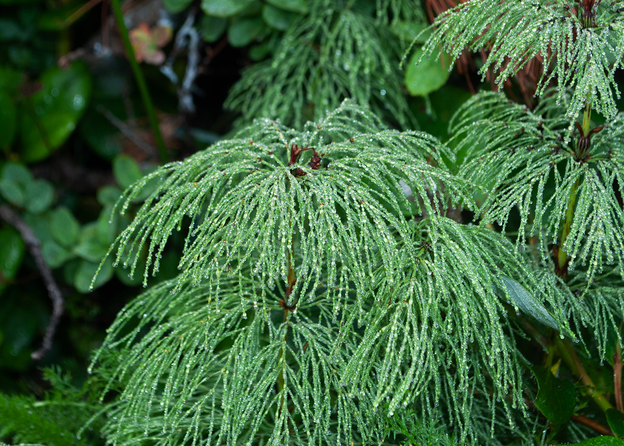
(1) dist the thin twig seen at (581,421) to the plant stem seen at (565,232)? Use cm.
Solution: around 8.2 cm
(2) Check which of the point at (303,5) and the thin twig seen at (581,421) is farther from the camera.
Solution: the point at (303,5)
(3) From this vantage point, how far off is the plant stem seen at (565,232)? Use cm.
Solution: around 30.6 cm
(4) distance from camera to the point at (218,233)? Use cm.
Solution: around 27.1 cm
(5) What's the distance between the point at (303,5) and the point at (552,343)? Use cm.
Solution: around 24.0 cm
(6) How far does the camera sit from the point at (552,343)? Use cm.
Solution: around 31.6 cm
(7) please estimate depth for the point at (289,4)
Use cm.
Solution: around 43.5 cm
